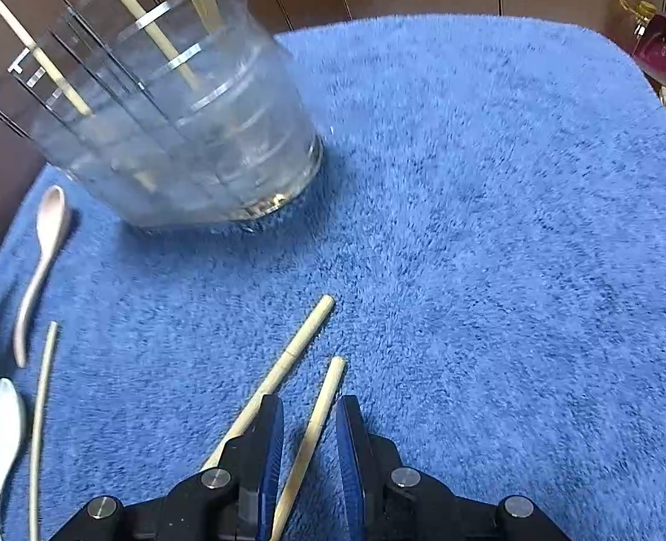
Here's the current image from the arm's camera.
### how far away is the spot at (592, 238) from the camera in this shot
0.144 m.

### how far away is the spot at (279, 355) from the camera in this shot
0.159 m.

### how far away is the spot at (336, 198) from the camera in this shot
0.190 m.

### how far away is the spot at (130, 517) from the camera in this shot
0.060 m.

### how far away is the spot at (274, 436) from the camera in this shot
0.095 m.

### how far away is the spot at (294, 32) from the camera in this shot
0.300 m.

